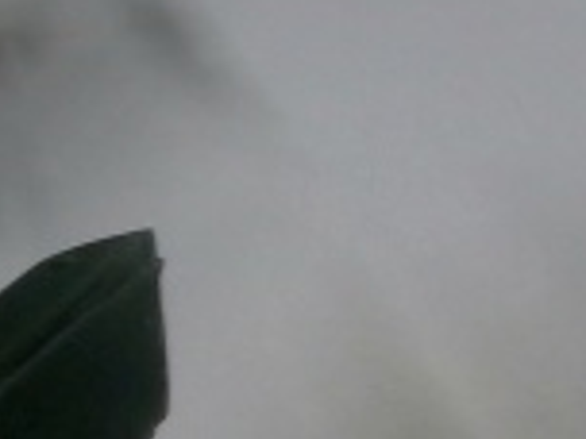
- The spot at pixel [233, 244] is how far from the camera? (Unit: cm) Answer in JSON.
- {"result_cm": 21.9}
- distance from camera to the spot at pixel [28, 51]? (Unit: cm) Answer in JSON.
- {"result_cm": 30.2}
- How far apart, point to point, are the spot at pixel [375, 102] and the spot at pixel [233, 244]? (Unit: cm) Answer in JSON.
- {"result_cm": 6.0}
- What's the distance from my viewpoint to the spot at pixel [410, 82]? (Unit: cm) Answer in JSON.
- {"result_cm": 24.3}
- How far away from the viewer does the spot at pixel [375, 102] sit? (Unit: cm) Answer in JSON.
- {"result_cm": 24.1}
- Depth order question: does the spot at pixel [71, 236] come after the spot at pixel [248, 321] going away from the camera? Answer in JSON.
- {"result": true}
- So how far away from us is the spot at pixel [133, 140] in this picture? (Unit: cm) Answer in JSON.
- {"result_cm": 25.7}
